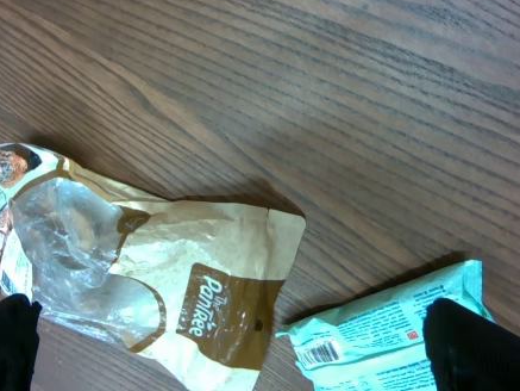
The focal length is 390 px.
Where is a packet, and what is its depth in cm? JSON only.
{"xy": [152, 272], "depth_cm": 24.3}
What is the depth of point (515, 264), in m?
0.220
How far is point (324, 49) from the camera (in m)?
0.220
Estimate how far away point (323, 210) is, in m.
0.240
